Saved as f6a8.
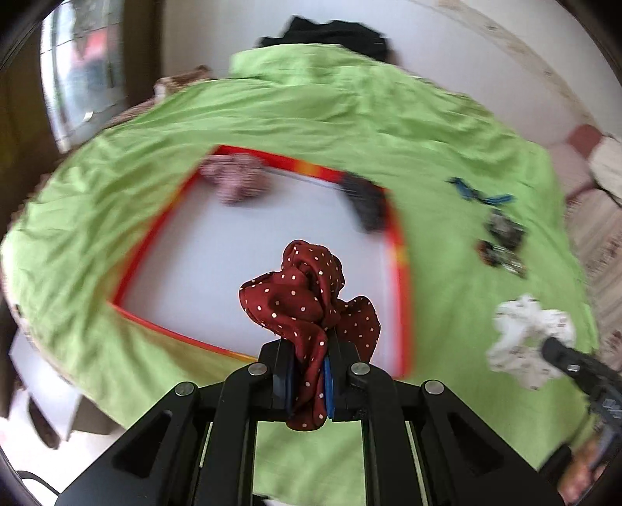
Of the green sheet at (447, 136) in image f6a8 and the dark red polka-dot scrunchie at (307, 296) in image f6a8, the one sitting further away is the green sheet.
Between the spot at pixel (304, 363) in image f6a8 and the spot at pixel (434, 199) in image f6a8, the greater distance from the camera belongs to the spot at pixel (434, 199) in image f6a8.
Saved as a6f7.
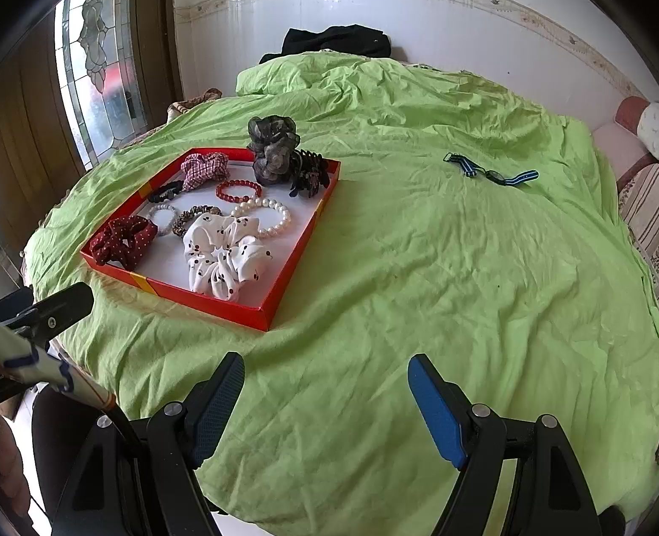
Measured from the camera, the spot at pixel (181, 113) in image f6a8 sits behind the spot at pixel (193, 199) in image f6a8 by 5in.
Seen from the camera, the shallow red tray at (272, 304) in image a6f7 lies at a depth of 8in.
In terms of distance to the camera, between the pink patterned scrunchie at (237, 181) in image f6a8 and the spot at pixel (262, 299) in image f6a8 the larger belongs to the pink patterned scrunchie at (237, 181) in image f6a8.
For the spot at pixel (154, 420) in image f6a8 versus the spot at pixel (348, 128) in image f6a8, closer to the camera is the spot at pixel (154, 420) in image f6a8.
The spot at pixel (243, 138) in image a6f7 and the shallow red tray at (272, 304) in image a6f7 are 17in apart.
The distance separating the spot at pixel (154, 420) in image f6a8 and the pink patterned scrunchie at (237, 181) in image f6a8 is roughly 10in.
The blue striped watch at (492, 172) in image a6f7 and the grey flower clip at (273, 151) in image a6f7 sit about 17in from each other.
